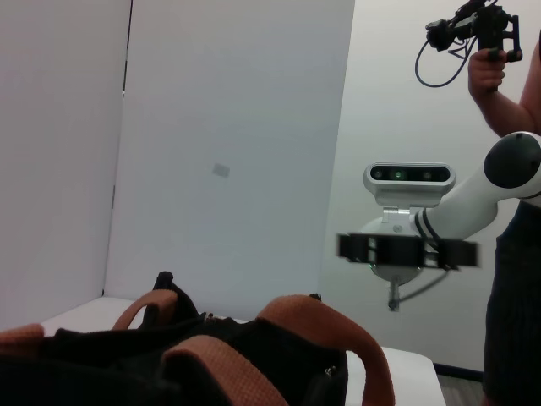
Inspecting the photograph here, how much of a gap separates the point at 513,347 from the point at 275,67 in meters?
0.918

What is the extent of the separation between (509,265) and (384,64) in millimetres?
1559

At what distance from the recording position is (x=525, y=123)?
116.0 cm

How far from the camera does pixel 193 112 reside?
968 mm

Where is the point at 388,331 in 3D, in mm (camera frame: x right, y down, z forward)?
(685, 704, 2874)

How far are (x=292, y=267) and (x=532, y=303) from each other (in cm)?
66.1

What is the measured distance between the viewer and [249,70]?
0.948 meters

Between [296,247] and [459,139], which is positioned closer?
[296,247]

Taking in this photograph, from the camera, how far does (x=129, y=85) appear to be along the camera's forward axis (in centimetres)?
97.8

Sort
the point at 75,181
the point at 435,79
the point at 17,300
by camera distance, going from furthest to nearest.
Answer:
the point at 435,79 → the point at 75,181 → the point at 17,300

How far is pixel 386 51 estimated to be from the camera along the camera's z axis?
8.505 ft

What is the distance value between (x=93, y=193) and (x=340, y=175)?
75.17 inches

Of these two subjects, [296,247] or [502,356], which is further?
[502,356]

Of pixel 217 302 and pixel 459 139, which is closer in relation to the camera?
pixel 217 302

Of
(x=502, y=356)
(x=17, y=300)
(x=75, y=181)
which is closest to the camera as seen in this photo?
(x=17, y=300)

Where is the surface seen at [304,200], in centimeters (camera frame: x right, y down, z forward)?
(7.4, -0.8, 95.3)

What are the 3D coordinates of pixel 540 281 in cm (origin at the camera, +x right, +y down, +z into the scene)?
(64.8, 17.9, 122.4)

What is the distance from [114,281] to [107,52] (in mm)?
429

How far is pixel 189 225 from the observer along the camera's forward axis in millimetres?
984

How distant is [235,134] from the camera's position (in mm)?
960

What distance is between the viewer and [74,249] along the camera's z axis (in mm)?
898

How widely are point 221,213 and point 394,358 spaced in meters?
0.396

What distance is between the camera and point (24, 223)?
751mm
